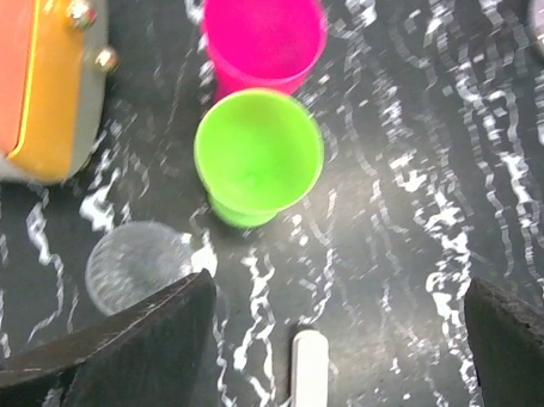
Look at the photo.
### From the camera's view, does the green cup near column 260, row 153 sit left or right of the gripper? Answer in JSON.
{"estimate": "left"}

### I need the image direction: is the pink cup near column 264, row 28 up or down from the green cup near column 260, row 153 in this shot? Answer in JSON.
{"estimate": "up"}

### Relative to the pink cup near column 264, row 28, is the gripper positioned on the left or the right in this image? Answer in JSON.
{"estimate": "right"}

